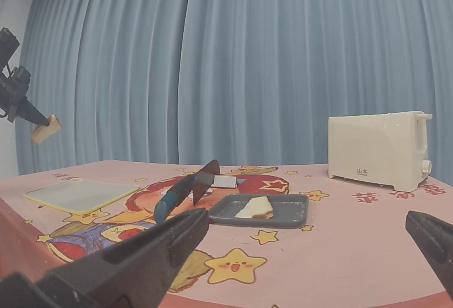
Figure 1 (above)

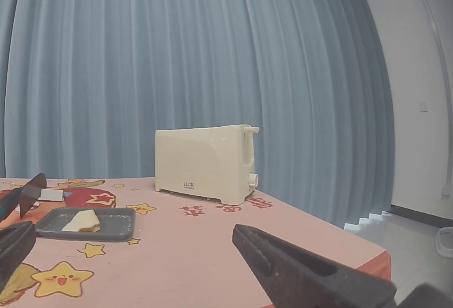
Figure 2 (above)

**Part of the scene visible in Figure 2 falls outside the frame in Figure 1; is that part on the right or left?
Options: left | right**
right

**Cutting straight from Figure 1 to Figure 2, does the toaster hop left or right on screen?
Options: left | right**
left

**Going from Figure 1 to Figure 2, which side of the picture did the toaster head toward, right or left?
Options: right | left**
left

